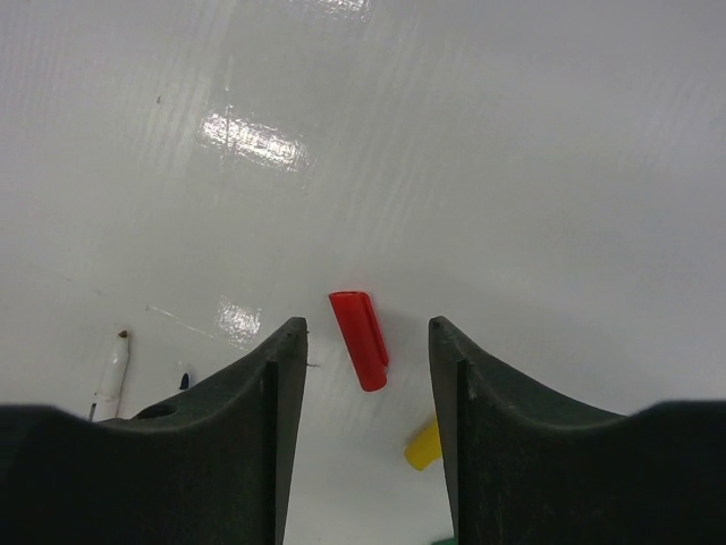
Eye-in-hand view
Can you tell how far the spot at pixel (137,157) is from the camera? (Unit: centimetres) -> 17.3 centimetres
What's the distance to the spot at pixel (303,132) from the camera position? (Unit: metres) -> 0.166 metres
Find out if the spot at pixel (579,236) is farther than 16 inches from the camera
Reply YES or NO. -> NO
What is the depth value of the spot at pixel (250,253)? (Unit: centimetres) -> 17.8 centimetres
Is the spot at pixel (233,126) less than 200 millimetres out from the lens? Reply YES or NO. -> YES
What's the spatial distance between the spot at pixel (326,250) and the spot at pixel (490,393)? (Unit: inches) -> 4.1 inches
